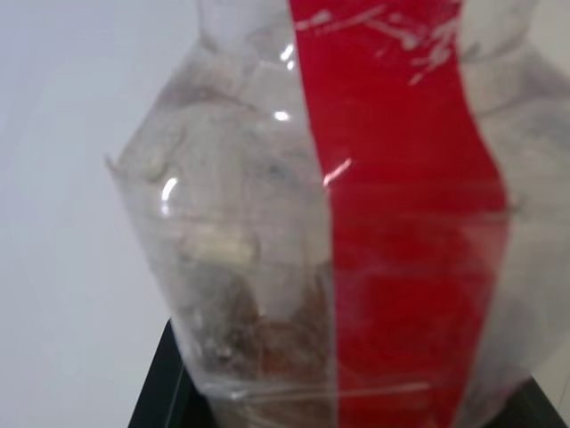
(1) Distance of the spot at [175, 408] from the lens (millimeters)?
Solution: 59
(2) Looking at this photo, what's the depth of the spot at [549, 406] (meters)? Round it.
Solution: 0.07
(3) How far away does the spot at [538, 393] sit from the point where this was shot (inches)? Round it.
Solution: 3
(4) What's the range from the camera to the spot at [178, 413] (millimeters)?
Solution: 59
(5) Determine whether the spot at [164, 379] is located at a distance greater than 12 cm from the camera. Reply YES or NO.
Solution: NO
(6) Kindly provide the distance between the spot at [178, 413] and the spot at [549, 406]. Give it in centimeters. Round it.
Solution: 7
